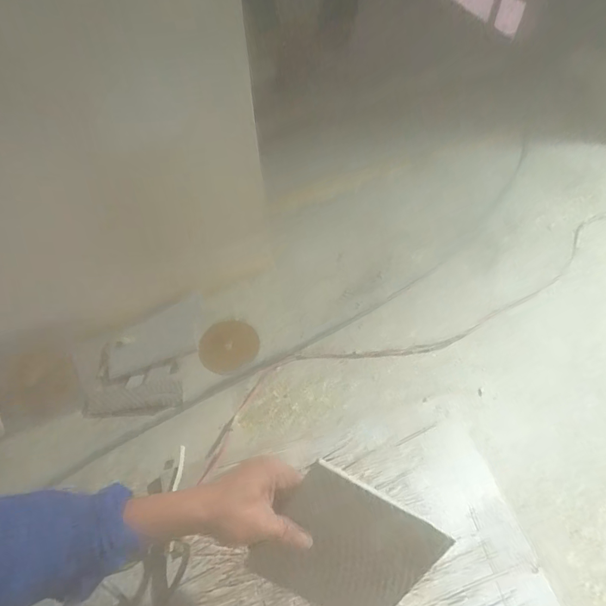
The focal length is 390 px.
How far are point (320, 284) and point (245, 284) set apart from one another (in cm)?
14.9

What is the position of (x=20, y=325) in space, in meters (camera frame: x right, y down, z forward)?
(-0.425, 0.034, 0.593)

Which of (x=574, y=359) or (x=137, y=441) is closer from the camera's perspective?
(x=137, y=441)

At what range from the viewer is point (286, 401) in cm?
61.6

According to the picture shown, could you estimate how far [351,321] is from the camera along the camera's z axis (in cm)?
70.0

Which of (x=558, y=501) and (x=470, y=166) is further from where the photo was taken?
(x=470, y=166)

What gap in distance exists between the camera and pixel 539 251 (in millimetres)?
817

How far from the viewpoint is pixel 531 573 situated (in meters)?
0.460

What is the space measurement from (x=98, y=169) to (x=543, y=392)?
2.225 feet

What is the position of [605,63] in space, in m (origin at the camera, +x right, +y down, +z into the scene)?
(0.875, -0.691, 1.138)

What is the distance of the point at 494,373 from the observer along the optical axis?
2.080 feet

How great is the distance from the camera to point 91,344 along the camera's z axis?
25.52 inches

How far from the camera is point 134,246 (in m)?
0.531

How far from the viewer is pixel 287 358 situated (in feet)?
2.177

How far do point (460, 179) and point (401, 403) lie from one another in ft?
2.064

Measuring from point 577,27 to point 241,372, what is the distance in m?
1.288

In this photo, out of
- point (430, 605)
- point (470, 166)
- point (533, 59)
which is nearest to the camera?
point (430, 605)

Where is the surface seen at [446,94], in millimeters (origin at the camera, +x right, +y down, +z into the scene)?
(400, -580, 1095)

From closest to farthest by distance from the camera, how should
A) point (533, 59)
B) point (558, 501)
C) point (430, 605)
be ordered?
point (430, 605), point (558, 501), point (533, 59)

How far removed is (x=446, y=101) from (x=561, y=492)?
988 millimetres

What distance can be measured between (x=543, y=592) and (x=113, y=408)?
611mm

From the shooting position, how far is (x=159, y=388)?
2.025 feet

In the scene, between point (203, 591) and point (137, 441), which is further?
point (137, 441)
